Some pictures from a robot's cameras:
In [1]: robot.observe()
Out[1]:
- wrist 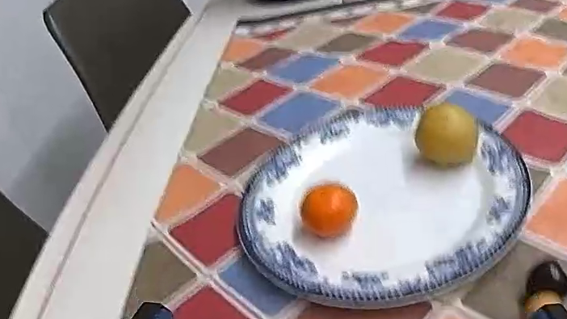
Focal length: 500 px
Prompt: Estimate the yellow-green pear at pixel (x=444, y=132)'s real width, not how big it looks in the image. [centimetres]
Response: ~5.0 centimetres

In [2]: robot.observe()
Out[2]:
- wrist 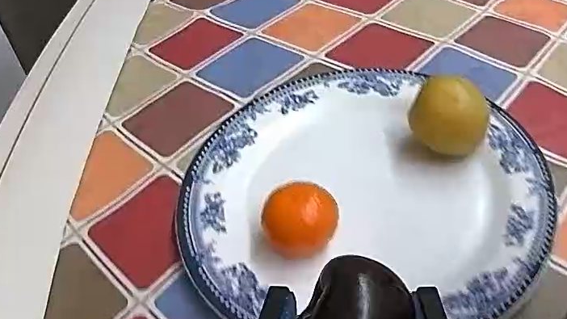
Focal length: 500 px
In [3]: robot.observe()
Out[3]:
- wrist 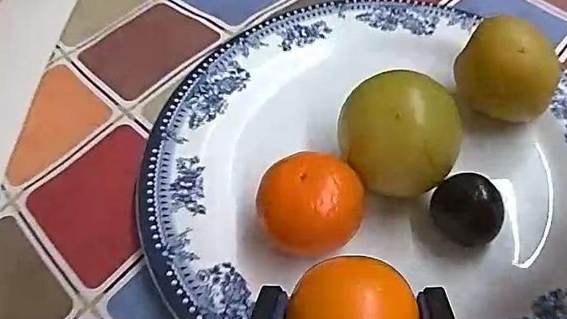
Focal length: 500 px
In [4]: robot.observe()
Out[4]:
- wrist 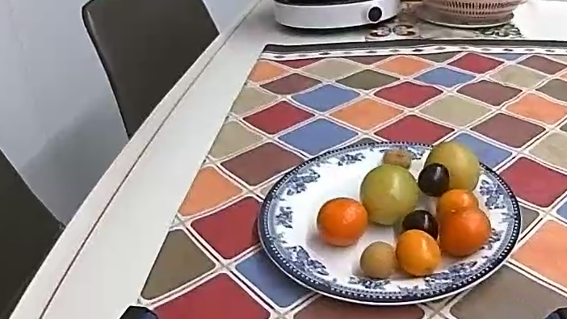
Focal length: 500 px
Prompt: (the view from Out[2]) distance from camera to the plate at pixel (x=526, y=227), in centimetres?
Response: ~25.7 centimetres

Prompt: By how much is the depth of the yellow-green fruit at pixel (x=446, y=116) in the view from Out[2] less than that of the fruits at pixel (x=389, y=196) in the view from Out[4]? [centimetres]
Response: 11.3 centimetres

